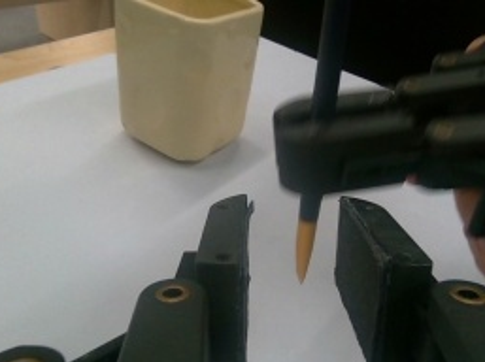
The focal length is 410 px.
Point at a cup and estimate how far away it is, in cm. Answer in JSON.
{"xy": [187, 40], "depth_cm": 25.5}
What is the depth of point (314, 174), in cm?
14.5
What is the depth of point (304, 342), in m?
0.228
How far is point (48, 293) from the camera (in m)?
0.223
